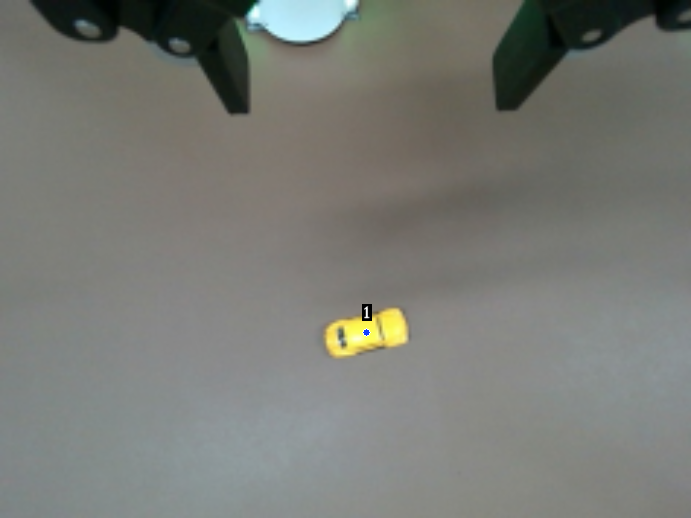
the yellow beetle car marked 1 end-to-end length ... 10.3 centimeters
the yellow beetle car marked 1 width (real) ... 4.2 centimeters
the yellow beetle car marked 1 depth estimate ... 50.5 centimeters
